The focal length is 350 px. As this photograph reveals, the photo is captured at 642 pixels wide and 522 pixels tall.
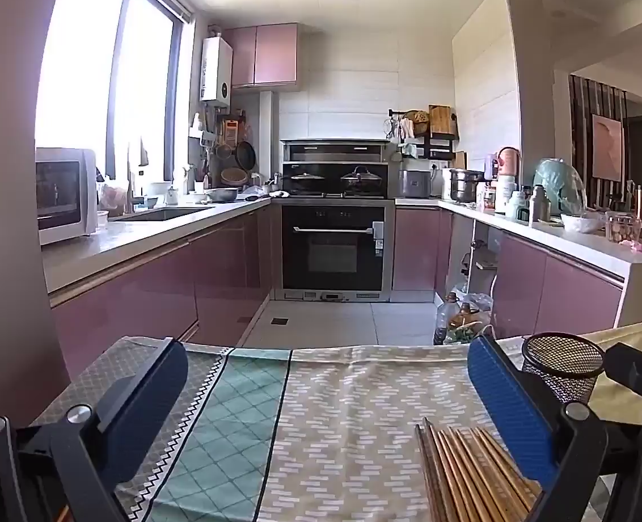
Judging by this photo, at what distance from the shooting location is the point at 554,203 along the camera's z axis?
4.867 ft

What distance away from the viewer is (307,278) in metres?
2.649

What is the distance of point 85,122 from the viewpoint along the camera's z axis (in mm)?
1310

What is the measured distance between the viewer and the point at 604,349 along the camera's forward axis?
1.309 ft

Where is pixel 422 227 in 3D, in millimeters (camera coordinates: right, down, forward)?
(743, -243, 2484)

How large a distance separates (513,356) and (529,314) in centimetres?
86.7

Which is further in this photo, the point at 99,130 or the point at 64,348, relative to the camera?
the point at 99,130

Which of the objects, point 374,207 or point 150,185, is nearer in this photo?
point 150,185

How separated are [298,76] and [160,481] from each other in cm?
286.9

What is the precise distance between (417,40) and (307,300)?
249.8 cm

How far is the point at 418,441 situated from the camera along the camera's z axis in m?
0.292

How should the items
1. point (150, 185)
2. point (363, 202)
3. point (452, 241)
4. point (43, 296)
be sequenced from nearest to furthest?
point (43, 296) → point (150, 185) → point (452, 241) → point (363, 202)

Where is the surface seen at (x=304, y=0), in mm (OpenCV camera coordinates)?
(-127, -1890, 2032)

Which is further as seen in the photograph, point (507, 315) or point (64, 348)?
point (507, 315)

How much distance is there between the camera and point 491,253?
165.7 centimetres

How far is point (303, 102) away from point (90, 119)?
1.929 m

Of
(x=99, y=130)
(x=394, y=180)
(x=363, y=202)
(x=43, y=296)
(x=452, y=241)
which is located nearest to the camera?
(x=43, y=296)

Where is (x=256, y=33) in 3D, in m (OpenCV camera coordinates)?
(-0.555, -1.904, 2.460)

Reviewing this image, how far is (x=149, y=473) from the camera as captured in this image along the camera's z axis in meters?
0.234

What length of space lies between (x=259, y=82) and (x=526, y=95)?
2026 mm

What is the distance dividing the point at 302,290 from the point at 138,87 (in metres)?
1.872

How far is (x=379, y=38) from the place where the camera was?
264.5 cm

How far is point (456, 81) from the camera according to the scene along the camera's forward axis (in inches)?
104.80
